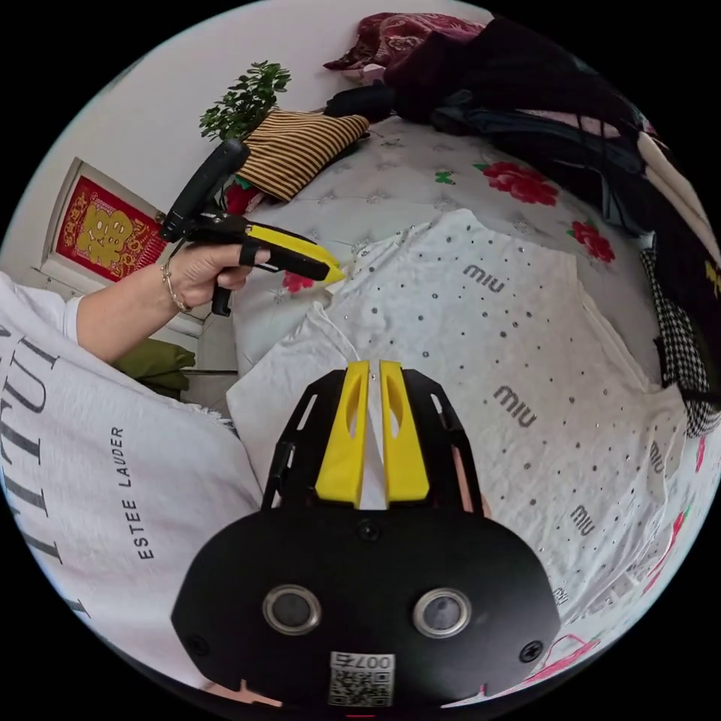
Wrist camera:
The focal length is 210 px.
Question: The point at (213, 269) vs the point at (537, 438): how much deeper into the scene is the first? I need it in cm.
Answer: 2.5 centimeters

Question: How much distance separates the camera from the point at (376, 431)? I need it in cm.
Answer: 18.0 centimeters

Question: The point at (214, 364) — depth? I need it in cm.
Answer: 138.1 centimeters

